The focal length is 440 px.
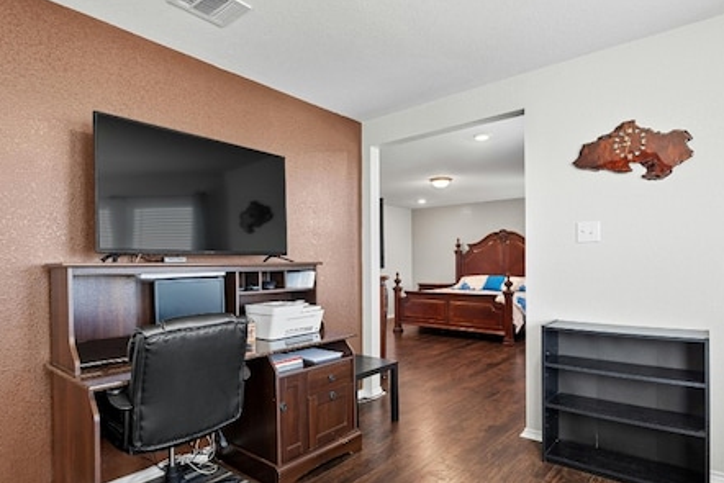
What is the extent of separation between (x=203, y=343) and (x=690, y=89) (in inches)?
105

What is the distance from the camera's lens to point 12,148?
1.90m

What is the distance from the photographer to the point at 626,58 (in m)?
2.52

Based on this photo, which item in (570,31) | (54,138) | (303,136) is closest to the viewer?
(54,138)

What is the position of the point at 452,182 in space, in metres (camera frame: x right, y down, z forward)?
(1.36, -0.86, 6.67)

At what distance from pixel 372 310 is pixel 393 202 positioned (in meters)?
5.18

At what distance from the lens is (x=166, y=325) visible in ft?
5.35

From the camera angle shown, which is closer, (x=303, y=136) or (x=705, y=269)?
(x=705, y=269)

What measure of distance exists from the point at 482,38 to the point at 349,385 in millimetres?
2069

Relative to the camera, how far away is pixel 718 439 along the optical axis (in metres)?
2.17

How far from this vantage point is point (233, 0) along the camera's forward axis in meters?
2.04

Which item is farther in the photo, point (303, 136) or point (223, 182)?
point (303, 136)

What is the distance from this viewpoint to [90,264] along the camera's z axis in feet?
5.90

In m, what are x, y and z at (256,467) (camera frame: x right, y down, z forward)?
(-0.56, 1.19, 2.22)

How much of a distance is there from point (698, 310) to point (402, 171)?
4.04 m

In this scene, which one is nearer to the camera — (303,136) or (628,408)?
(628,408)

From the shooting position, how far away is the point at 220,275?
2.41 metres

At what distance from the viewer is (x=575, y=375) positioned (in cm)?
261

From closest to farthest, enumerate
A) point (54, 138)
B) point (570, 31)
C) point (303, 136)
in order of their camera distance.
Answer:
point (54, 138) < point (570, 31) < point (303, 136)

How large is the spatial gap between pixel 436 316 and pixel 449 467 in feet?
14.0

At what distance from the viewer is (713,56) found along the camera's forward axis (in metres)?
2.27

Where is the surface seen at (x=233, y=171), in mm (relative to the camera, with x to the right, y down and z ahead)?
(-747, -398, 2548)

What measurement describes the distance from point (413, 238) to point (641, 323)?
7148 mm
